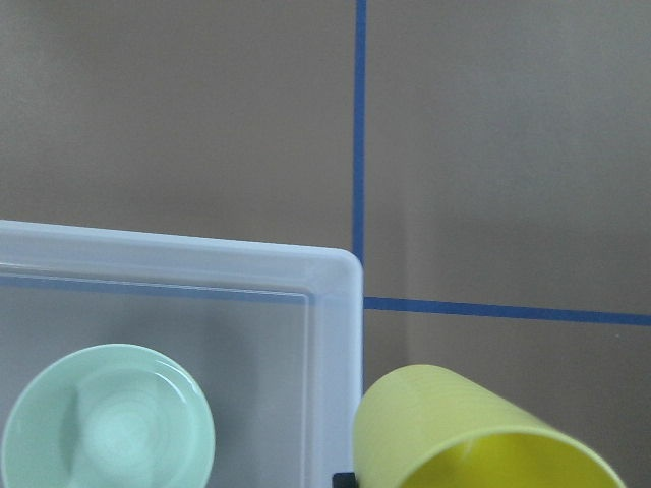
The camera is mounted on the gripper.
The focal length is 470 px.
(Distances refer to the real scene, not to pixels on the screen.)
So how far is point (623, 359) from point (502, 195)? 181 mm
What's the depth to point (614, 224)? 450 mm
I want to know how far point (614, 224) is from point (505, 324). 157 mm
Depth estimate for point (528, 261), please. 423 mm
Work out how far point (502, 195) is from the camera's viewpoint. 431 mm
how far apart point (516, 384) and point (528, 261) 108 mm
I'd like the distance from the camera to point (505, 324). 406 mm
